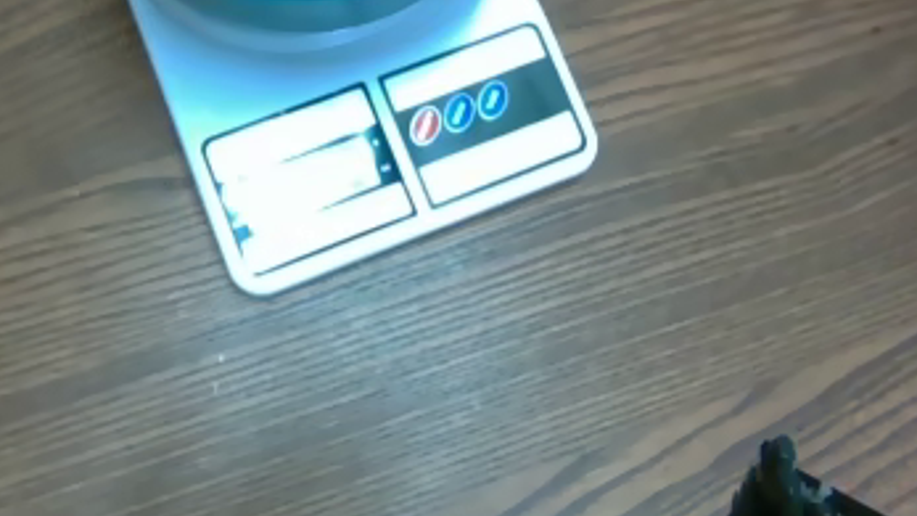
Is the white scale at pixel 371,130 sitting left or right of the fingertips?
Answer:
right
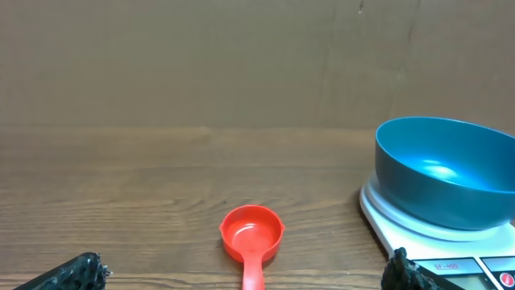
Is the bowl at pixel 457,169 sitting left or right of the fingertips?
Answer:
right
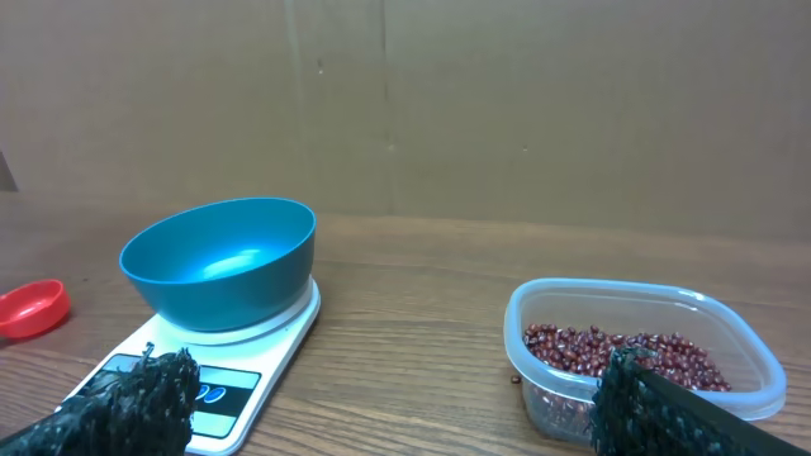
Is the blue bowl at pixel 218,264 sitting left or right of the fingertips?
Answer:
left
